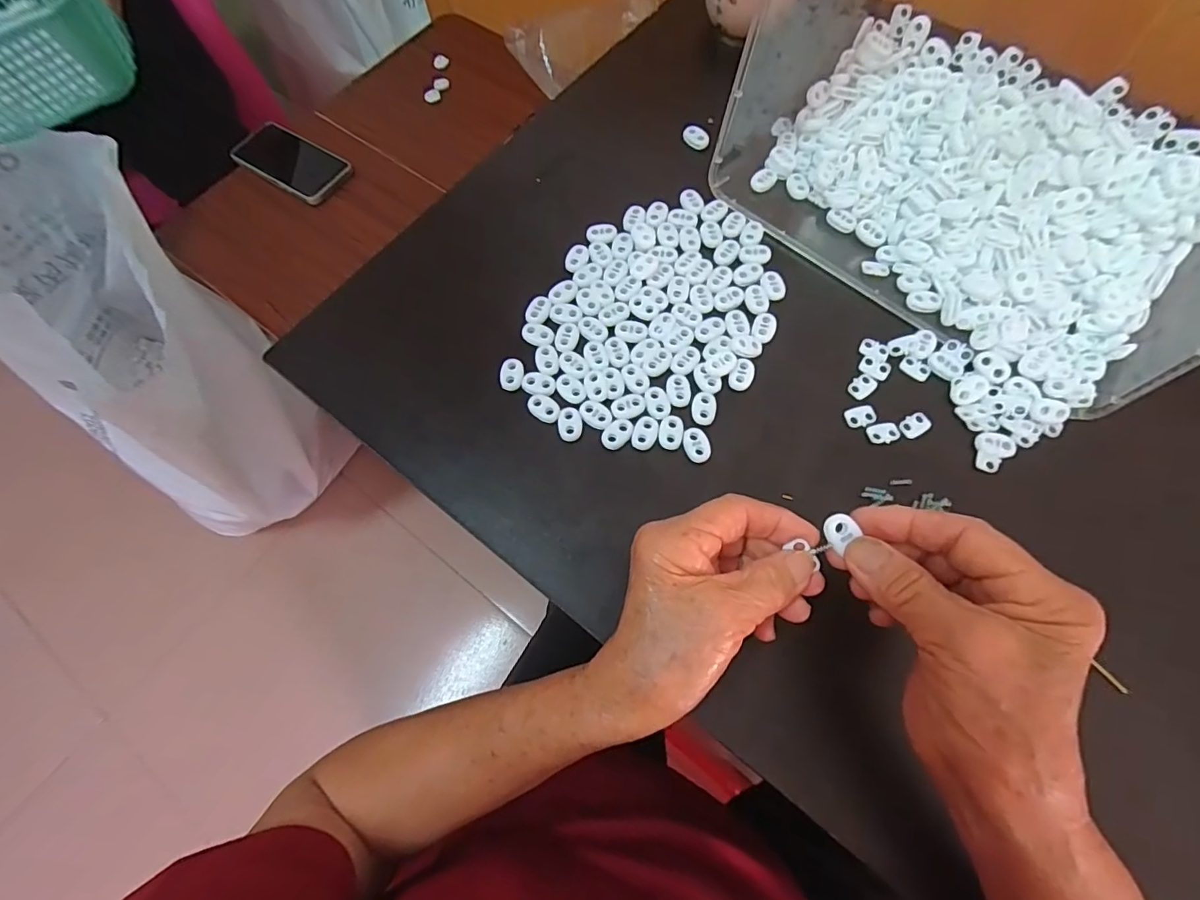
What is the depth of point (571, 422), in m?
0.327
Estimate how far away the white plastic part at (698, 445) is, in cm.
32.4
